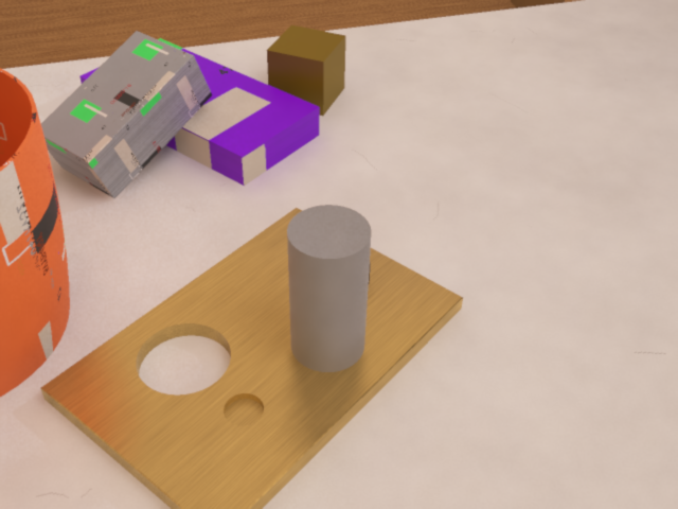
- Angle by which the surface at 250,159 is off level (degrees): 89
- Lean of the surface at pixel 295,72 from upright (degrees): 0
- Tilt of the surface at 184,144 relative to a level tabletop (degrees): 90
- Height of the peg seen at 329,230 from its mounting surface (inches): 2.5
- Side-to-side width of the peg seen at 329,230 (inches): 1.3
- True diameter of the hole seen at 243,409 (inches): 0.6
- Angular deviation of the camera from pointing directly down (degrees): 48
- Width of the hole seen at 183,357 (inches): 1.6
